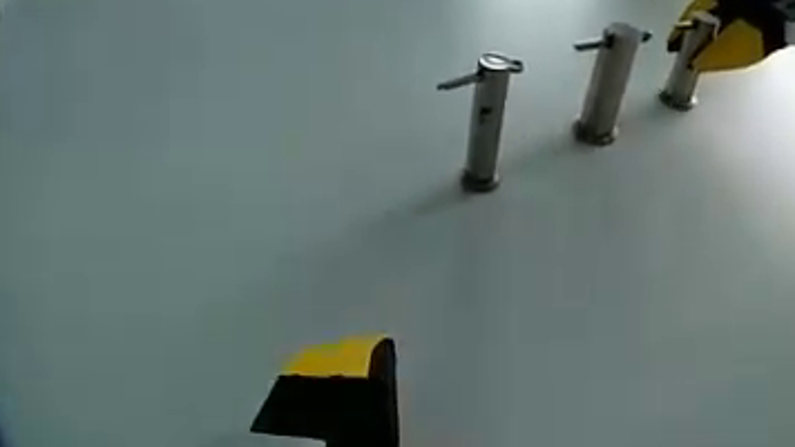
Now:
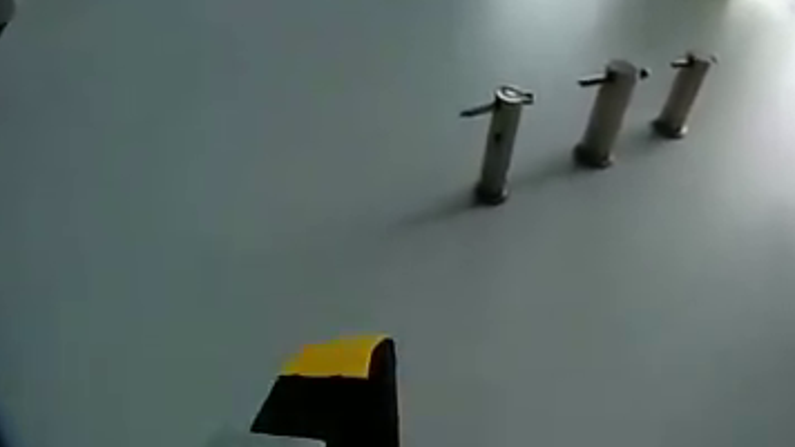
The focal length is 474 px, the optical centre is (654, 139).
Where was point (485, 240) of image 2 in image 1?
[479, 228]
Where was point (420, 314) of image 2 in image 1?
[413, 310]
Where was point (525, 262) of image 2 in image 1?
[523, 252]
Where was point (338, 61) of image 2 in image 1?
[315, 48]
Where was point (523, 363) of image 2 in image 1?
[525, 368]
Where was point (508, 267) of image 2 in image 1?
[503, 258]
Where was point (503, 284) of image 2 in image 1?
[498, 279]
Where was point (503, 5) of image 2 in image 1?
out of view
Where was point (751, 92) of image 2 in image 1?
hidden
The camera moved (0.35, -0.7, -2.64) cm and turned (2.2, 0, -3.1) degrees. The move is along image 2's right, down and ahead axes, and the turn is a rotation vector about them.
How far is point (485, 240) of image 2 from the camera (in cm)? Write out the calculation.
In image 1: (479, 228)
Lens distortion: too large to triangulate
Depth by eye ≈ 21.5 cm
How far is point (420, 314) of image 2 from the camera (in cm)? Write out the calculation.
In image 1: (413, 310)
Lens distortion: too large to triangulate
Depth by eye ≈ 16.9 cm
